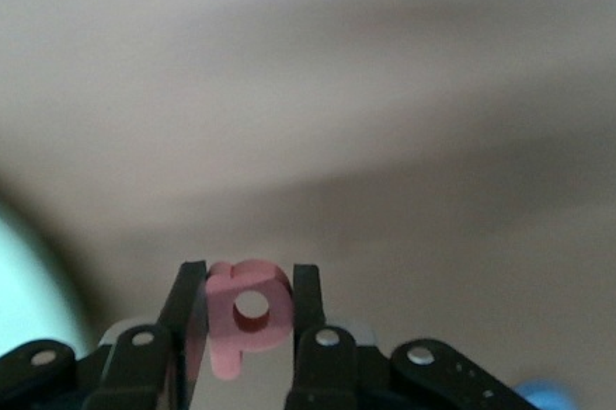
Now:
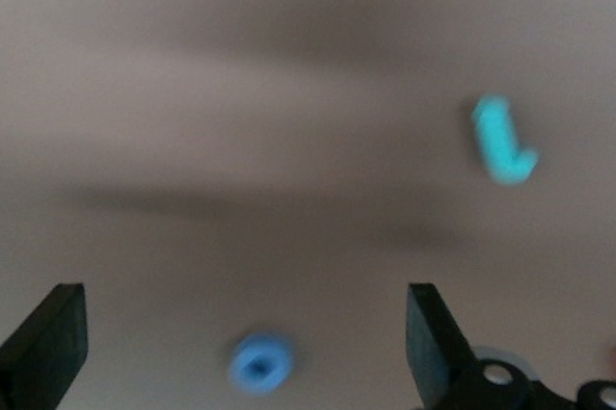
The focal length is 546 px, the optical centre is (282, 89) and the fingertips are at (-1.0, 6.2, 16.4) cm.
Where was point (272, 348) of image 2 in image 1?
[554, 399]
